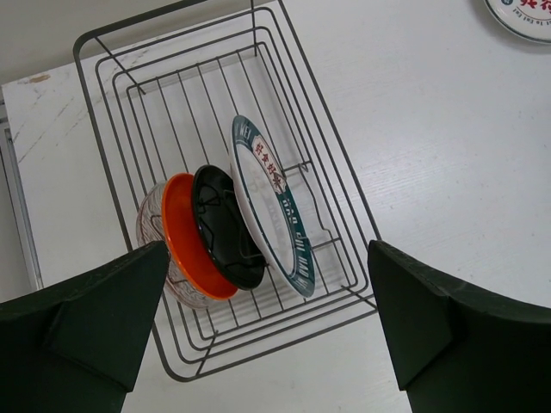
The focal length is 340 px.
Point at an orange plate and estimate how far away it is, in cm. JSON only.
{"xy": [182, 245], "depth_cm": 32.5}
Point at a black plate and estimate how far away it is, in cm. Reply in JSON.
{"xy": [225, 228], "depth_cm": 36.5}
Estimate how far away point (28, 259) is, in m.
0.465
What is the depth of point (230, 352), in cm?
43.4
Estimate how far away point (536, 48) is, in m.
0.500
